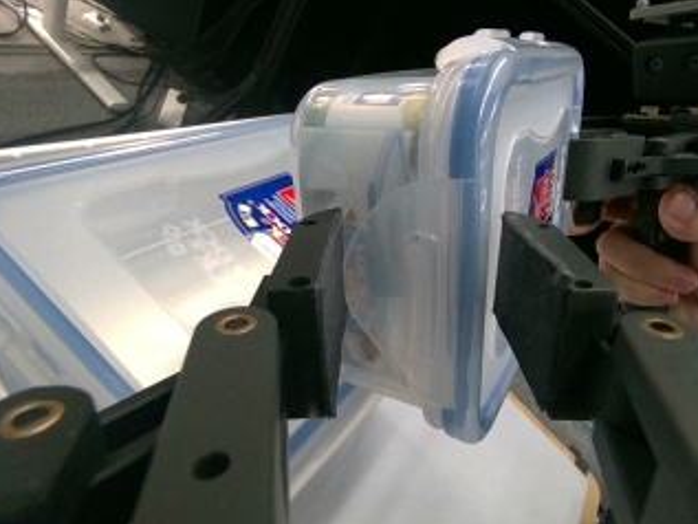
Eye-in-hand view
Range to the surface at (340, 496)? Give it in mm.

415

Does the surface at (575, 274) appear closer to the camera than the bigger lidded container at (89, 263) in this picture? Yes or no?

Yes.

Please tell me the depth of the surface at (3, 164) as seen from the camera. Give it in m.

0.152

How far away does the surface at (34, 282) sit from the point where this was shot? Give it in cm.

13.1

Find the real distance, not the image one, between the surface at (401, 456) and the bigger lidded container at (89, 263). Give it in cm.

40.2

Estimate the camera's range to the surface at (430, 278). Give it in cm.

11.9

